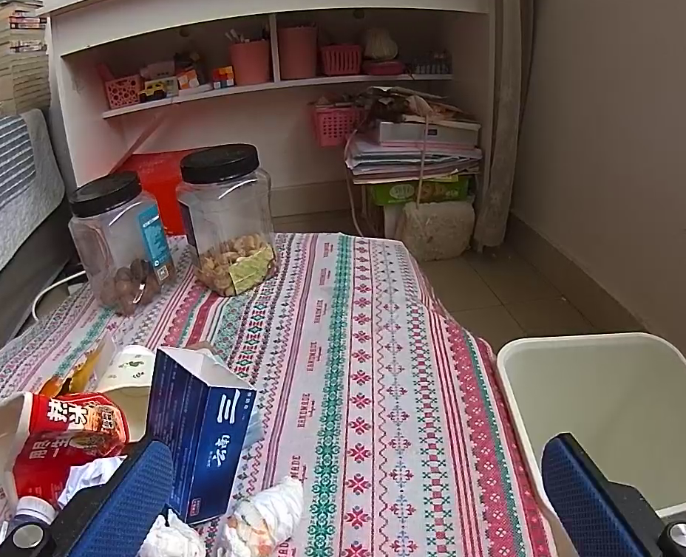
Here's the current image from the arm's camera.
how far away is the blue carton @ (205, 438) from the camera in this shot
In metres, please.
0.265 m.
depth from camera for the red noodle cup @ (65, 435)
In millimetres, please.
244 mm.
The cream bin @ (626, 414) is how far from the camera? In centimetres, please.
45.5 cm.
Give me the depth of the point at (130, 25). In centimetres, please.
78.7 cm.
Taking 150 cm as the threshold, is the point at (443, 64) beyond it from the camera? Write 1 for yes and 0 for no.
0
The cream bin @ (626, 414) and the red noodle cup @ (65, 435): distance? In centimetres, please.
56.9 cm.
